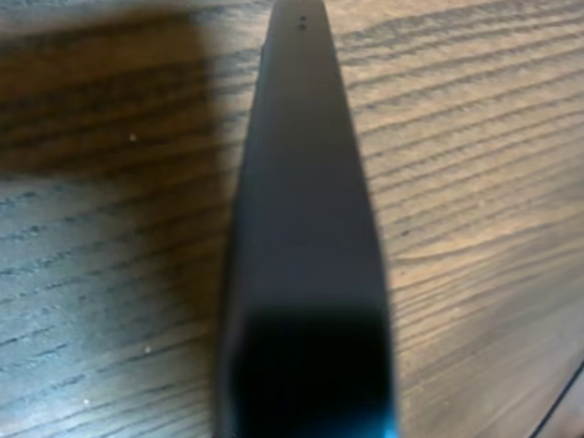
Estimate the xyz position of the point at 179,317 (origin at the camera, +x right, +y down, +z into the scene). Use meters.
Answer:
(-0.030, 0.027, 0.130)

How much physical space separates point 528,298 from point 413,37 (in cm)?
18.8

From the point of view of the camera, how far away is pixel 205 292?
0.429 feet

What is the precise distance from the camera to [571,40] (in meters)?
0.175

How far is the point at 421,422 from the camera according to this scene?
0.254 metres

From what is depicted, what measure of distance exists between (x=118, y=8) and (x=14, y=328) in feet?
0.232

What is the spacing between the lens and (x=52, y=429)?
0.403 feet

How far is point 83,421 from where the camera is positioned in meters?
0.127

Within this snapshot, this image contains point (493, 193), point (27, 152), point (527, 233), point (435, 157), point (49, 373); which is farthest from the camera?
point (527, 233)

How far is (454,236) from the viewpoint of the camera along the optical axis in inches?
7.43

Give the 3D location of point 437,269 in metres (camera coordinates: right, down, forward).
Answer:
(0.059, 0.020, 0.192)

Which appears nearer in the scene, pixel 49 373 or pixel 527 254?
pixel 49 373

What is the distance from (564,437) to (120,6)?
0.574m

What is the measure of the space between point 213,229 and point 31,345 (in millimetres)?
49

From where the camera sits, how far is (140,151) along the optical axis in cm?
10.4

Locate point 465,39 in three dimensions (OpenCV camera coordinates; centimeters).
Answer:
(5.2, -5.4, 14.3)

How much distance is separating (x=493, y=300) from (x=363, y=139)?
14.2 centimetres

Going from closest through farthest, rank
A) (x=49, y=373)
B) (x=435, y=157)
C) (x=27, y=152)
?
(x=27, y=152) < (x=49, y=373) < (x=435, y=157)

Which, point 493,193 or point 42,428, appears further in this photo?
point 493,193

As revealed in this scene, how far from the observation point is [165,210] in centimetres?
11.3

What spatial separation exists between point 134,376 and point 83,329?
0.023 m

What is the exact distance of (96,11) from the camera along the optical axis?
0.088 m

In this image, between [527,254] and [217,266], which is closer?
[217,266]
